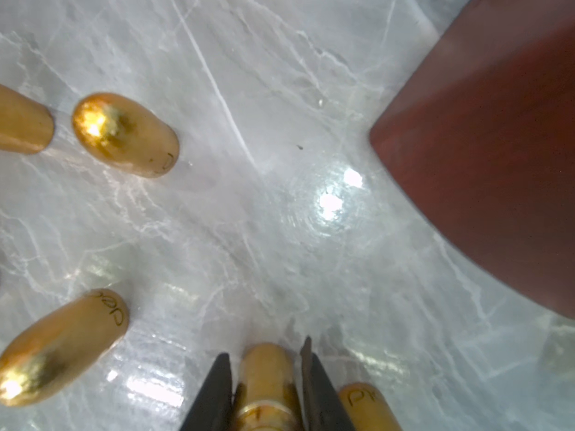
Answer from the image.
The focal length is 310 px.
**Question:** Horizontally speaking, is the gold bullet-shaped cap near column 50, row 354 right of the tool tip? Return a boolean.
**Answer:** false

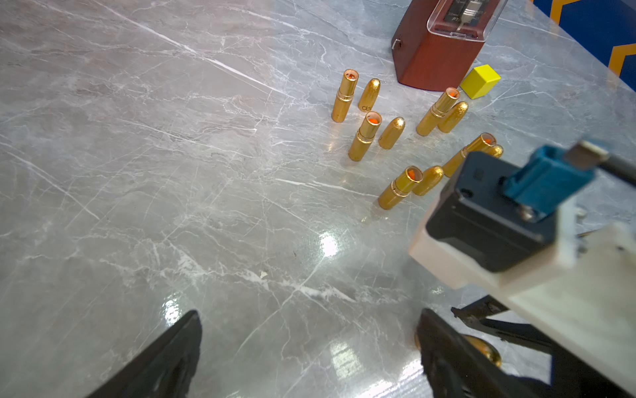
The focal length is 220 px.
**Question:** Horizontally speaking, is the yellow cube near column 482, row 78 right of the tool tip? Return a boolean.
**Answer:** true

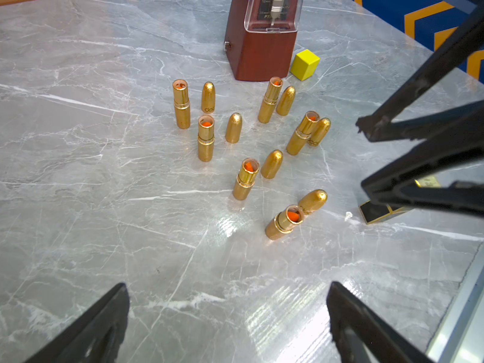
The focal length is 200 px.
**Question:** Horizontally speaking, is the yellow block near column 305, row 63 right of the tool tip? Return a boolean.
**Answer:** true

